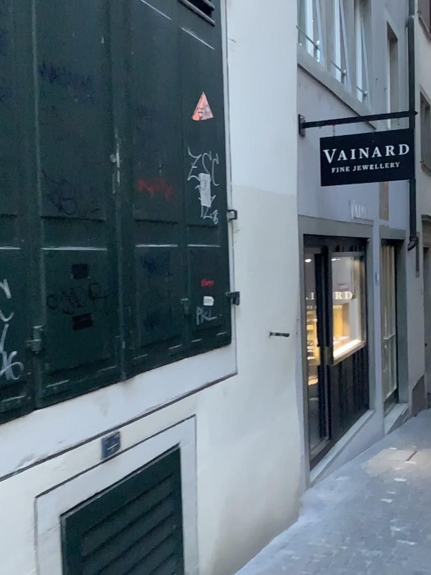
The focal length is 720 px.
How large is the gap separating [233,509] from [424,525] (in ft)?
5.21

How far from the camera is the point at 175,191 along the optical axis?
3.11 metres

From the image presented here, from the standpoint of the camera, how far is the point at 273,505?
171 inches

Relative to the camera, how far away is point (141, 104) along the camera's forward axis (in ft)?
9.26

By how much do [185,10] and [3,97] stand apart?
143 cm

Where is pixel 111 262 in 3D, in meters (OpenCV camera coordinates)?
(-0.38, -0.09, 2.64)

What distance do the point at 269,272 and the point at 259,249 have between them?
0.65 ft

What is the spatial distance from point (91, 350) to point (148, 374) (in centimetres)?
44

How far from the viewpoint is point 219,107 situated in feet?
11.8

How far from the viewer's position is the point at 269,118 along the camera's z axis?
13.8 ft

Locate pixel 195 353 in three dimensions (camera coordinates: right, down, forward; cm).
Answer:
(-9, 31, 332)

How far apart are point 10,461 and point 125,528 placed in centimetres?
78

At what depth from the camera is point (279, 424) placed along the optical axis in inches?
173

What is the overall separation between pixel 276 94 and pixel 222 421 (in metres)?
1.98

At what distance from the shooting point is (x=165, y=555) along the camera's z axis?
9.99 ft

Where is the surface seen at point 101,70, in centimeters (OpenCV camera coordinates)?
(-40, -76, 255)

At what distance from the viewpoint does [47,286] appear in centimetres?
227

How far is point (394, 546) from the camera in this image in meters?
4.20
